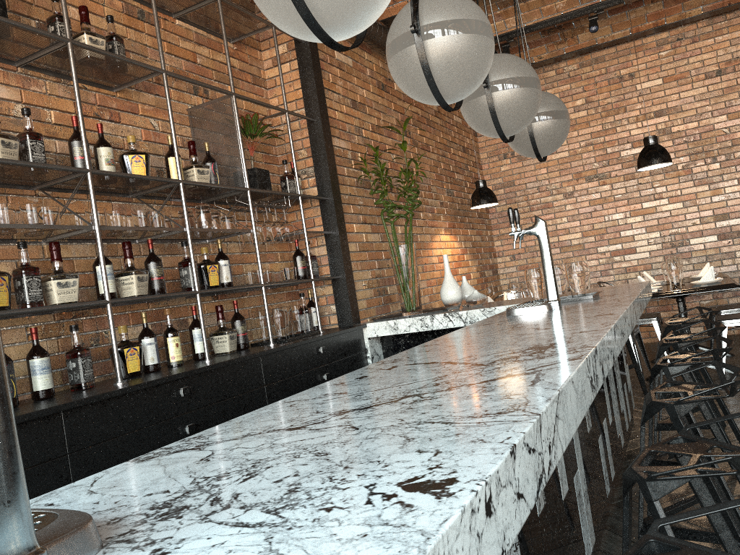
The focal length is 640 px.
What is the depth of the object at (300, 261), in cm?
445.8
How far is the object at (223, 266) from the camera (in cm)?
373.2
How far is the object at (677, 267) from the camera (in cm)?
623.5
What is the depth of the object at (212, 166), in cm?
374.5
